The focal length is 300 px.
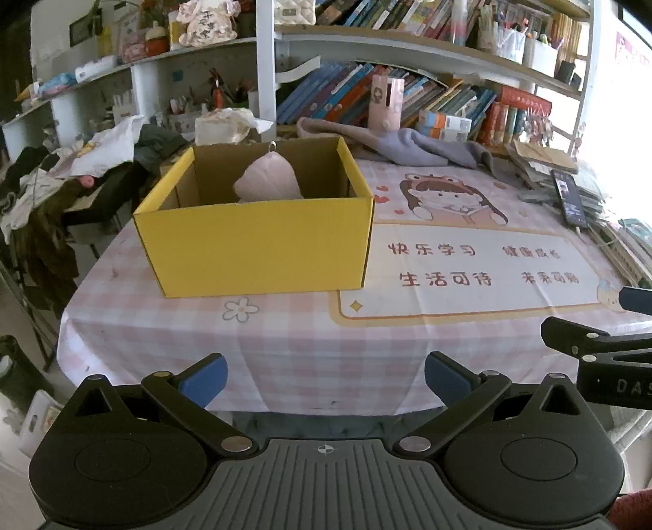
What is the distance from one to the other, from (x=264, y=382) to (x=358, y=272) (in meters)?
0.177

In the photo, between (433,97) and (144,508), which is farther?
(433,97)

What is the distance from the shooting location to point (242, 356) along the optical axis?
32.3 cm

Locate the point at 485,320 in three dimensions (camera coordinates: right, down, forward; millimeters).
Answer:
(189, 46, 327)

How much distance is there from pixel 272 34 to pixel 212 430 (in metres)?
0.786

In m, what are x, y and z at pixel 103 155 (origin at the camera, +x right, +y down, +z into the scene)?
(-0.554, -0.312, 0.554)

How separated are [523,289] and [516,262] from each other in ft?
0.210

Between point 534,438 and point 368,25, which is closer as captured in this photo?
point 534,438

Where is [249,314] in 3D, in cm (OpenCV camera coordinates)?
(-8.6, 3.5, 32.4)

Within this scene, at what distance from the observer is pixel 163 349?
32.2 centimetres

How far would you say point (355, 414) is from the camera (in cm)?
41.7

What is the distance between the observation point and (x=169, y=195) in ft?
1.096

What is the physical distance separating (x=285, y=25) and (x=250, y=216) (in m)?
0.615

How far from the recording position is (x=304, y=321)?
32.1 centimetres

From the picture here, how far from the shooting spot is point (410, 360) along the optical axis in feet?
1.068

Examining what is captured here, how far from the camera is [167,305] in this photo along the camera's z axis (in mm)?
326

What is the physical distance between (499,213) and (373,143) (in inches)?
12.65

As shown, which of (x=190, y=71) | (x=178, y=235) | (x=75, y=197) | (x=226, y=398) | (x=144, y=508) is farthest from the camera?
(x=190, y=71)

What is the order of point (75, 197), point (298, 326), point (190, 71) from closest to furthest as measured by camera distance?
point (298, 326)
point (75, 197)
point (190, 71)

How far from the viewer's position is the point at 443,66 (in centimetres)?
75.2

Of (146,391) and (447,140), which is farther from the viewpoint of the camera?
(447,140)

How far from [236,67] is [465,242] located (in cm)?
88.5

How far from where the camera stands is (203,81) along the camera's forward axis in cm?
81.4
